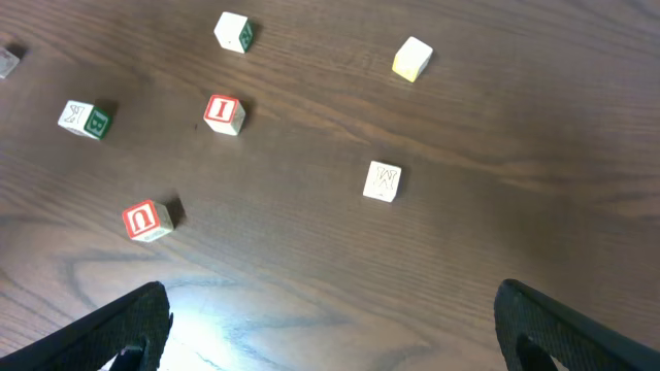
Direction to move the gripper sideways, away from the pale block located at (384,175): left.
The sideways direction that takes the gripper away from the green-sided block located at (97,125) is right.
